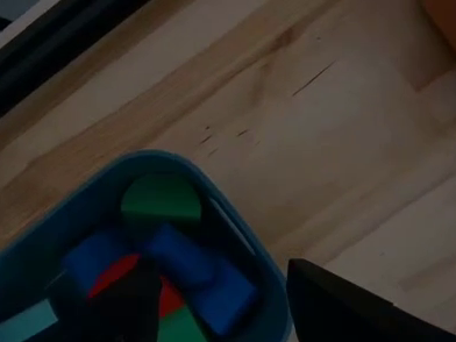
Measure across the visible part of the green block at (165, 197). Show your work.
Real size ~ 3.6 cm
Opposite edges: (122, 197), (198, 197)
Size in pixels = 198 - 122 = 76 px
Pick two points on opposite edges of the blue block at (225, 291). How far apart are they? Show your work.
Real size ~ 2.9 cm
Opposite edges: (203, 319), (241, 273)
Size in pixels = sqrt((241 - 203)**2 + (319 - 273)**2) = 60 px
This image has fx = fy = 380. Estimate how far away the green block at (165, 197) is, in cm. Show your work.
Distance from the camera = focal length * real size / size in pixels = 380 * 3.6 / 76 = 18.0 cm
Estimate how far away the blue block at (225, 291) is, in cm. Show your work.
Distance from the camera = focal length * real size / size in pixels = 380 * 2.9 / 60 = 18.4 cm
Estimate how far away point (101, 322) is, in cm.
6.7
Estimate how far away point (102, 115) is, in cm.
21.7
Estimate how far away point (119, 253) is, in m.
0.194
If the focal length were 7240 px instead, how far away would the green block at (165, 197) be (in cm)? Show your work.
Distance from the camera = focal length * real size / size in pixels = 7240 * 3.6 / 76 = 342.9 cm
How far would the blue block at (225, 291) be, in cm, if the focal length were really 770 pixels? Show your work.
Distance from the camera = focal length * real size / size in pixels = 770 * 2.9 / 60 = 37.2 cm
